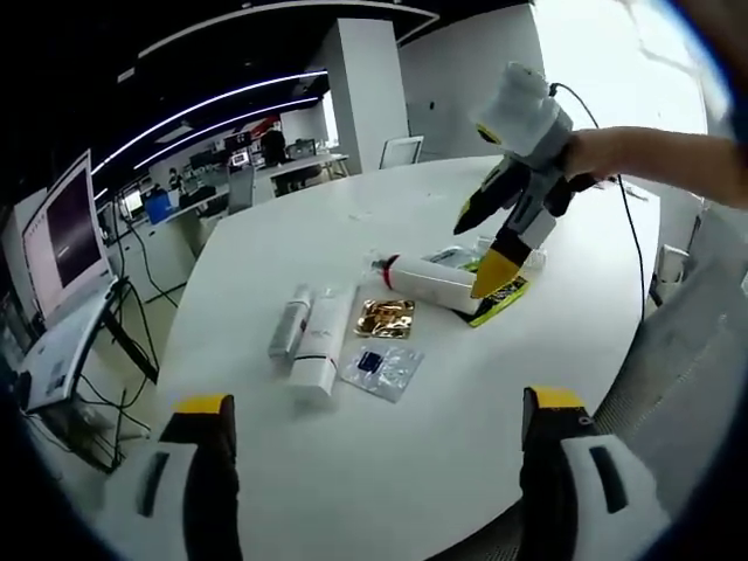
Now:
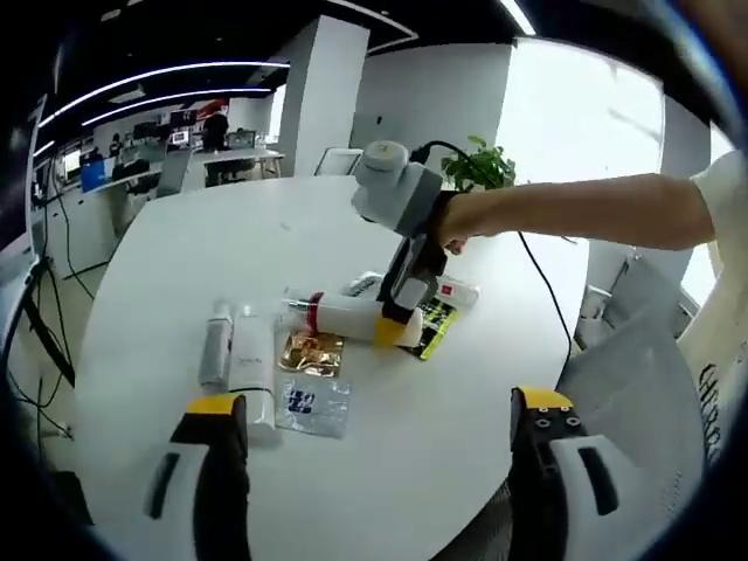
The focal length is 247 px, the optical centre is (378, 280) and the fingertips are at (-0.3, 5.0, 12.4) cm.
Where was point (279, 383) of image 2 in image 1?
[351, 348]
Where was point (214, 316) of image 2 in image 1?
[293, 299]
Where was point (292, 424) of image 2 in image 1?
[356, 386]
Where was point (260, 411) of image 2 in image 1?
[320, 378]
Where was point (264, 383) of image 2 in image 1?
[330, 352]
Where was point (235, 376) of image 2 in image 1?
[303, 348]
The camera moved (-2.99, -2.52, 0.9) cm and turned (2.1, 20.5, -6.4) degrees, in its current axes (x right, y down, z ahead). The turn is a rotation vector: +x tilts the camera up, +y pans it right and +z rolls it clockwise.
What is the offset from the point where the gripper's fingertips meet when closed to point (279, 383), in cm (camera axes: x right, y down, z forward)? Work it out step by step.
Same point in image 1: (351, 348)
Lens distortion: too large to triangulate
Depth by eye ~ 21.4 cm
Right of the camera ~ -9.7 cm
Down from the camera ~ 10.2 cm
Offset = (right, down, depth) - fingertips = (-9.7, 10.2, 21.4) - (-0.3, 5.0, 12.4) = (-9.4, 5.2, 9.0) cm
Between the fingers? no
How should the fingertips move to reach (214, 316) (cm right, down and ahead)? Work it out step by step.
Same point in image 1: (293, 299)
Lens distortion: too large to triangulate
Depth by eye ~ 23.3 cm
Right of the camera ~ -18.6 cm
Down from the camera ~ 4.1 cm
Offset = (right, down, depth) - fingertips = (-18.6, 4.1, 23.3) - (-0.3, 5.0, 12.4) = (-18.3, -0.9, 10.9) cm
Between the fingers? no
